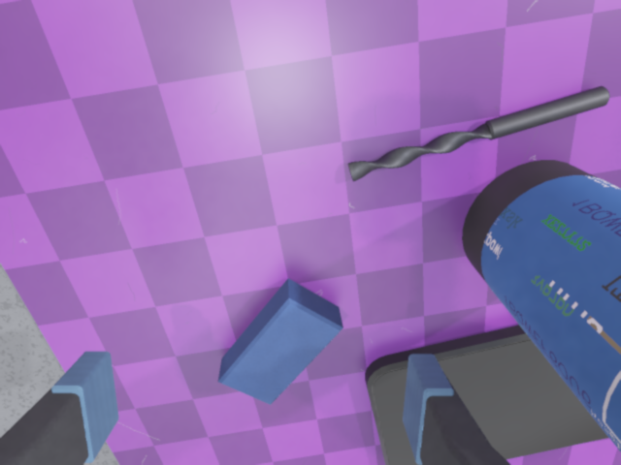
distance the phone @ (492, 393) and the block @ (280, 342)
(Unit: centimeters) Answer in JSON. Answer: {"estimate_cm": 9.2}
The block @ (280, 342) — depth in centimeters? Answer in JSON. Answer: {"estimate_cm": 13.8}
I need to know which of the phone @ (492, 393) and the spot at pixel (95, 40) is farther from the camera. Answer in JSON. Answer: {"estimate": "phone @ (492, 393)"}
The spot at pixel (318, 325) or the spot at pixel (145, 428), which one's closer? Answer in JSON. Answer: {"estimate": "spot at pixel (318, 325)"}
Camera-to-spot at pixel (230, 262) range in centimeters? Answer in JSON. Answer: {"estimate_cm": 13.8}
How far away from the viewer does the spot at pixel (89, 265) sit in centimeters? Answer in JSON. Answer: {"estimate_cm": 13.4}
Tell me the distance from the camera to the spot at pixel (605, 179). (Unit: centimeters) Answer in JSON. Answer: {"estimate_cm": 13.4}
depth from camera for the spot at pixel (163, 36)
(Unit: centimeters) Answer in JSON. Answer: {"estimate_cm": 10.5}
